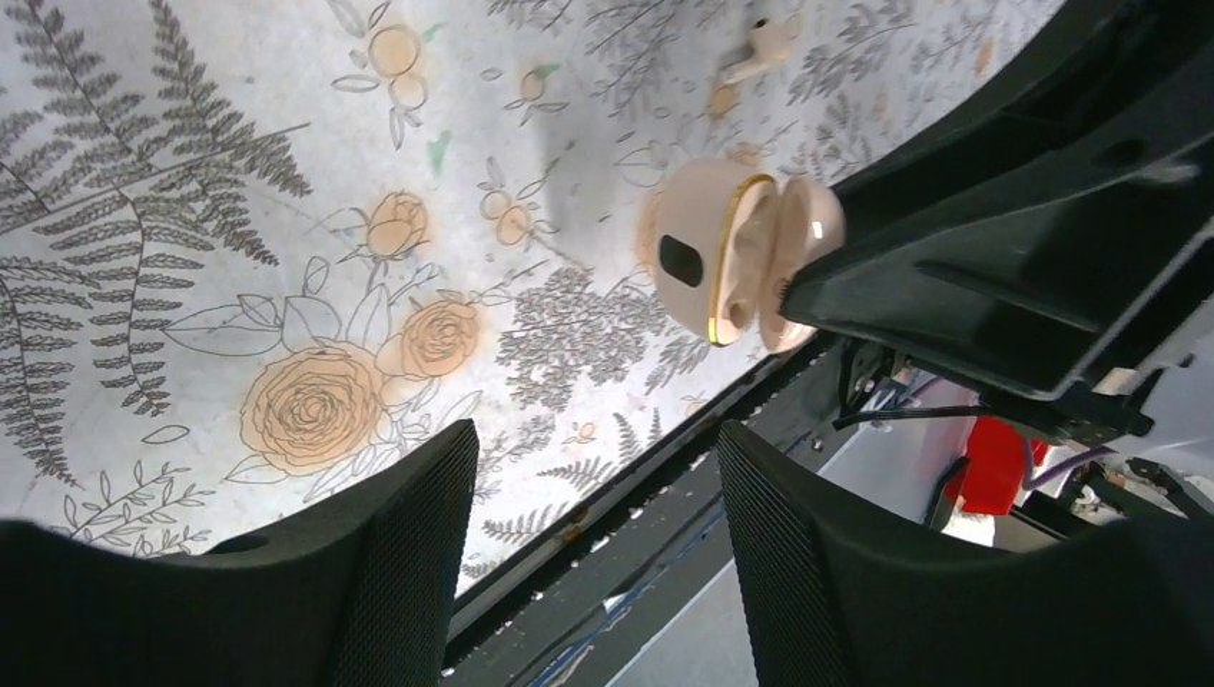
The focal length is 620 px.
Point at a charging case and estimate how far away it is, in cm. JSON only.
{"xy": [743, 232], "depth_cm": 16.4}
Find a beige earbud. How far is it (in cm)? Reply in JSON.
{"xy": [769, 42], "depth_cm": 23.1}
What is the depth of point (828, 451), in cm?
46.4
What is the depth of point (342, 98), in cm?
14.7
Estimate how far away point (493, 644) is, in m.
0.28
